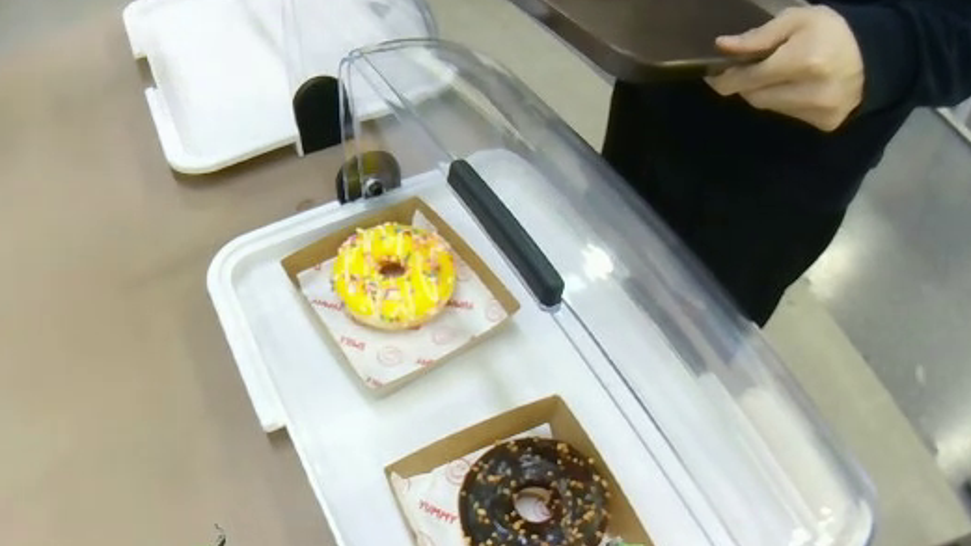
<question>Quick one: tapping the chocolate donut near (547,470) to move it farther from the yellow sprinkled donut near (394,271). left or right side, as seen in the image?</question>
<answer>left</answer>
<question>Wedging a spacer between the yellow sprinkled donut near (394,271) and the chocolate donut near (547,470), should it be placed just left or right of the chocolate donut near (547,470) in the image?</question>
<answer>left</answer>
